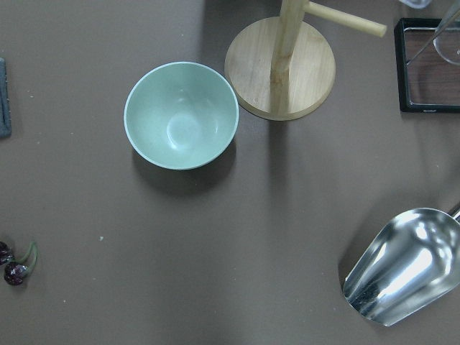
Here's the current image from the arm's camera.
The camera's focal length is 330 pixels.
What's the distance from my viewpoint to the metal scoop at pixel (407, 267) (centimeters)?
Maybe 38.1 cm.
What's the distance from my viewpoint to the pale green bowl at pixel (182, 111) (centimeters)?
Maybe 43.6 cm.
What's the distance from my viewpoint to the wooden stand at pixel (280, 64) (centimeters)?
Maybe 42.3 cm.
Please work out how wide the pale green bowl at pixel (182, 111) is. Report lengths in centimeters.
13.3 cm
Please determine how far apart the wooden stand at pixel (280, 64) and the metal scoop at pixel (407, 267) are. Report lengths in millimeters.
Around 287 mm.
